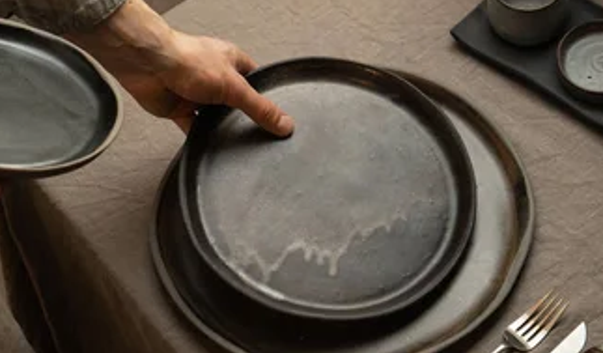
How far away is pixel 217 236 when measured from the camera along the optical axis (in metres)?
0.96

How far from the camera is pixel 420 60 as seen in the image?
111 centimetres

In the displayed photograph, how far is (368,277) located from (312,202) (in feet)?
0.27

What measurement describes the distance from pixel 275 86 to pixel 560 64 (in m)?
0.26

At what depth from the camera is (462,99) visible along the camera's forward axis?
106 centimetres

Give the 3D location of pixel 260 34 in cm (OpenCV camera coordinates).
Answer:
(-4, -14, 115)

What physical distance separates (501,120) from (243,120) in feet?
0.77

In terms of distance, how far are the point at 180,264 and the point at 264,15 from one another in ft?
0.98

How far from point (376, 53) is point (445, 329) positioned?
12.1 inches

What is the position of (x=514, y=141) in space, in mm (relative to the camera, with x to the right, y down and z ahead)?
(190, -32, 1043)

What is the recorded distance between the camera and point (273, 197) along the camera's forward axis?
0.98 meters

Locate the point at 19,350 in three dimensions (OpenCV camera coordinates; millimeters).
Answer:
(-274, 169, 1138)

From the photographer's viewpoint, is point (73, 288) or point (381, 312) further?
point (73, 288)

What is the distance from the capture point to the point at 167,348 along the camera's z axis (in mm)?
962

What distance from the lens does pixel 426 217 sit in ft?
3.16

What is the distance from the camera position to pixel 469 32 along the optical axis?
1114 mm

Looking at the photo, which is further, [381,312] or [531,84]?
[531,84]

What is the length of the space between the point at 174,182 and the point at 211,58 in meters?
0.12

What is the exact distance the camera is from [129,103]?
1.11m

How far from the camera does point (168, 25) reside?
110 cm
